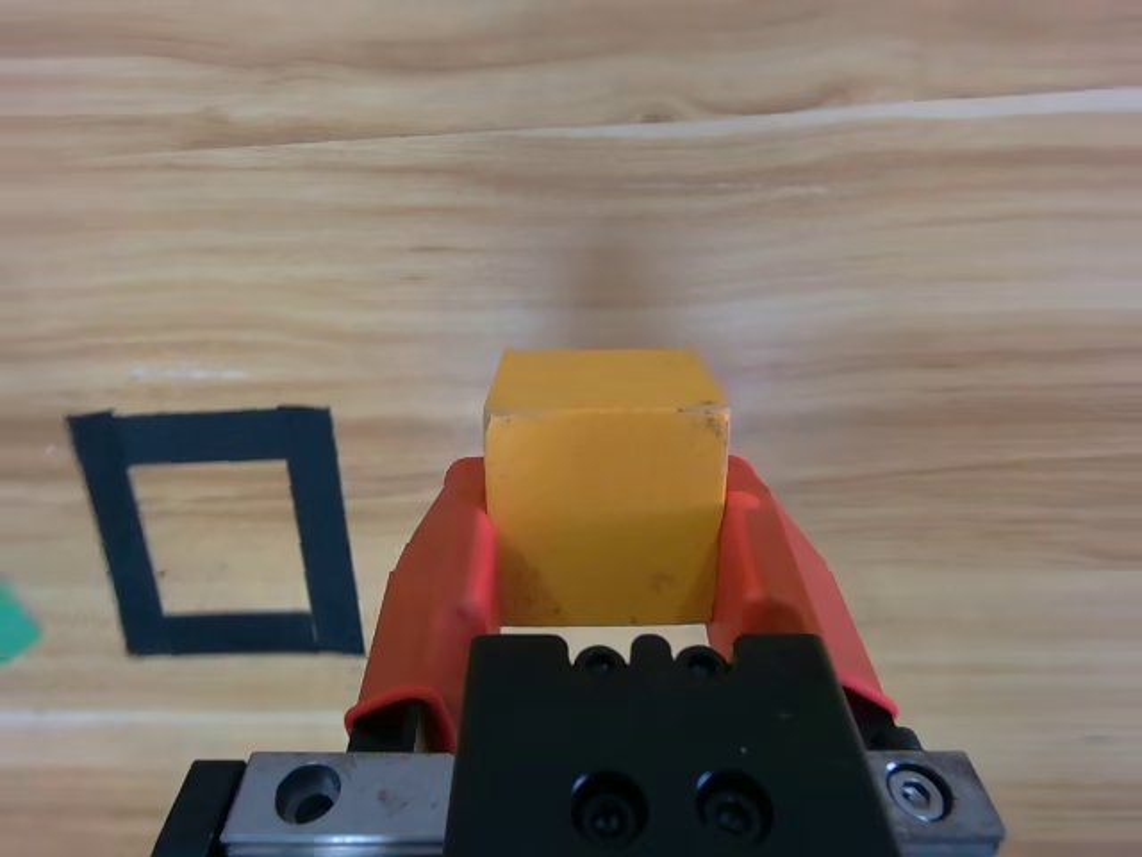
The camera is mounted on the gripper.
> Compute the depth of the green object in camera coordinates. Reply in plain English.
Approximately 285 millimeters.
